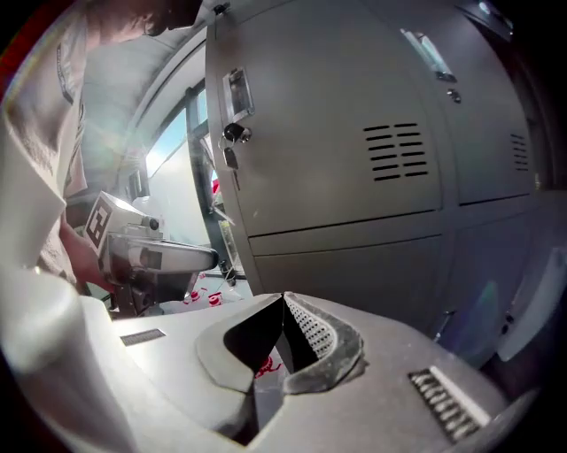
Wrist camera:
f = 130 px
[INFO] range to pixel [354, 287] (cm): 16.2
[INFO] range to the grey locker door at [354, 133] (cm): 11.6
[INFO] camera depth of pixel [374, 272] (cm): 14.8
